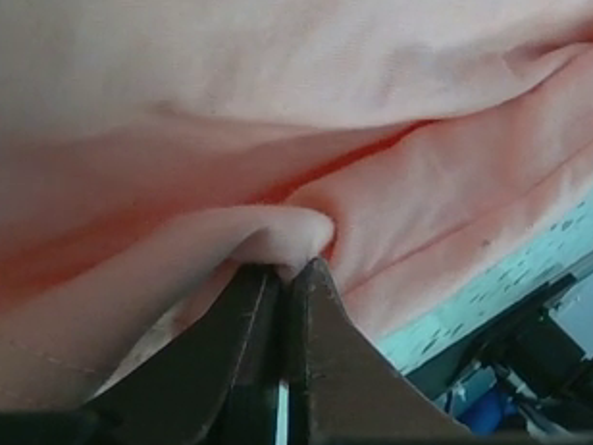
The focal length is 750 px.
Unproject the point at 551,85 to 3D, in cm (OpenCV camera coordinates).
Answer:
(8.0, -4.3, 22.9)

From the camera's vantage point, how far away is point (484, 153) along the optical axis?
213mm

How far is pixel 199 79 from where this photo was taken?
5.12 inches

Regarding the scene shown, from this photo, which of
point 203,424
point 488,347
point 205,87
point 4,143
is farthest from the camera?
point 488,347

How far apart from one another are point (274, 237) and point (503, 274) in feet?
1.430

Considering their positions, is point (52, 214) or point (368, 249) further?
point (368, 249)

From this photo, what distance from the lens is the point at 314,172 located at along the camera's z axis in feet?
0.599

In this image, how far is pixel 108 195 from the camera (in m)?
0.138

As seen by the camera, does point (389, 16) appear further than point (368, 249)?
No

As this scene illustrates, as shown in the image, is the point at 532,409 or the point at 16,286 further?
the point at 532,409

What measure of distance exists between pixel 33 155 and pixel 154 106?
2.2cm

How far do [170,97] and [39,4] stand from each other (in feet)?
0.112

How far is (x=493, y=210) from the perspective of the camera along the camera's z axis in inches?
8.19

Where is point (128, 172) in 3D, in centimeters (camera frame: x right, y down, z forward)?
(-3.0, -0.9, 13.8)

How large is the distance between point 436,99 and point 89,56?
11.0 centimetres

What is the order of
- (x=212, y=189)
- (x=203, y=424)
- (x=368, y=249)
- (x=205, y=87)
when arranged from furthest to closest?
(x=368, y=249) → (x=212, y=189) → (x=205, y=87) → (x=203, y=424)

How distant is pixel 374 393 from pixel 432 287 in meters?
0.121

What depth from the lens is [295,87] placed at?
0.494 ft

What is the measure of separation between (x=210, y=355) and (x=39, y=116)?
0.154ft

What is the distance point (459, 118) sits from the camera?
21.2 centimetres

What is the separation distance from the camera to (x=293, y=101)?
0.504 feet

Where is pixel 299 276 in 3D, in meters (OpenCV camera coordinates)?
(0.001, 0.009, 0.125)

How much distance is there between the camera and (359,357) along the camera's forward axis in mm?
92
